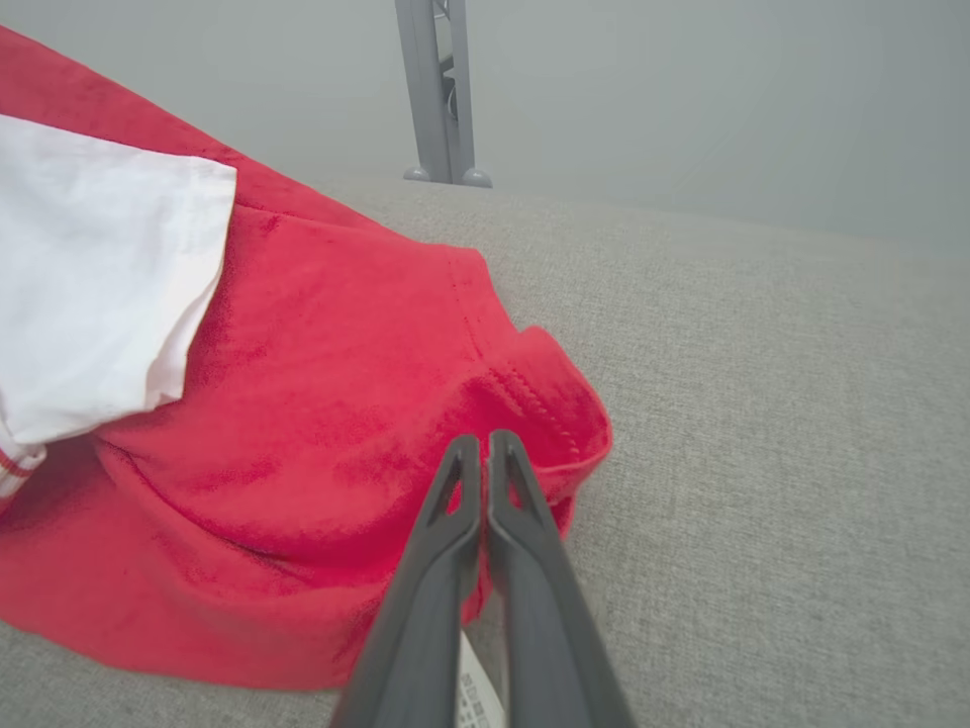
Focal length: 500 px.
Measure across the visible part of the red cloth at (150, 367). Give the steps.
Actual size ≈ 19.6 cm
Opposite edges: (25, 629), (250, 161)
Apparent size = √((250 − 25)² + (629 − 161)²) = 519 px
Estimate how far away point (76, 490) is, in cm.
16.8
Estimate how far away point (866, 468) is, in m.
0.17
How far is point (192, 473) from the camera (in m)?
0.16
